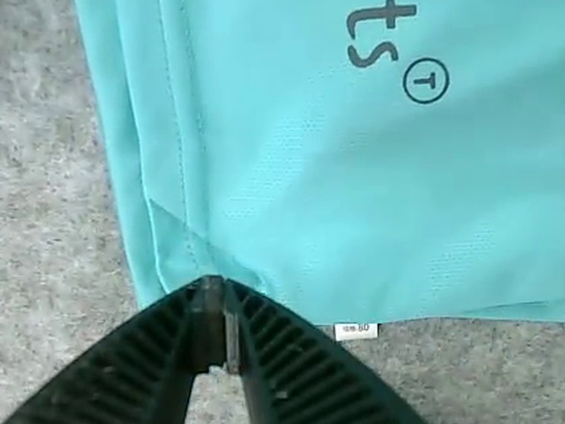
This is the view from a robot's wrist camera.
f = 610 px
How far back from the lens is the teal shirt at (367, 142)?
17.6 cm
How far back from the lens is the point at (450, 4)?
16.1 cm
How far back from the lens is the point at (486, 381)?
21.6 cm
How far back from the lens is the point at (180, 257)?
18.7 cm
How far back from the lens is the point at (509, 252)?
19.4 cm
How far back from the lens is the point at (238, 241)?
18.6 cm
